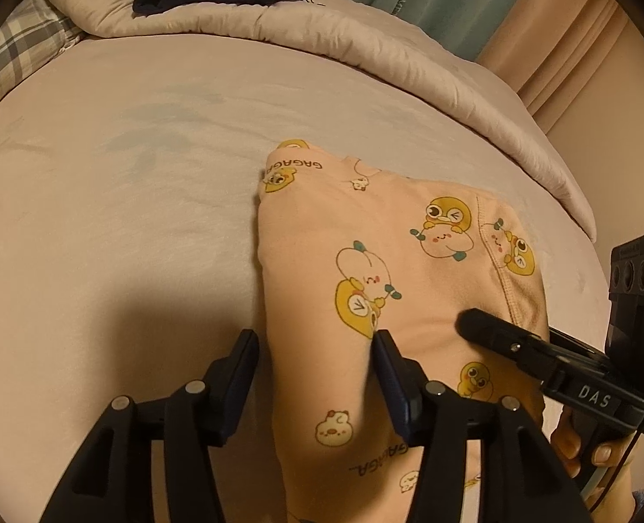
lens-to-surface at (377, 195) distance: 15.9 cm
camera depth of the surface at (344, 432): 8.0 cm
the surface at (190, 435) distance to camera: 5.2 cm
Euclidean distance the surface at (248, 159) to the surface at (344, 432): 16.9 cm
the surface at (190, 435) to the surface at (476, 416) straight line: 8.2 cm
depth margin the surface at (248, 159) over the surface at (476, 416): 10.9 cm
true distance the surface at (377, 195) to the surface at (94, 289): 16.8 cm
